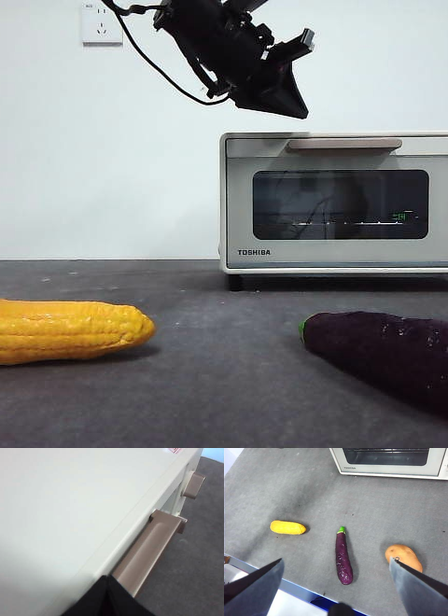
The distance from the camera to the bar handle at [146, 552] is 19 centimeters.
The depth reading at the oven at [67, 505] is 20 centimeters.
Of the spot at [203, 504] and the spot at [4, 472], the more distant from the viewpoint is the spot at [203, 504].
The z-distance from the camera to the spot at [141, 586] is 17 centimeters.
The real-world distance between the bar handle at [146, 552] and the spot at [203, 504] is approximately 39 centimeters.
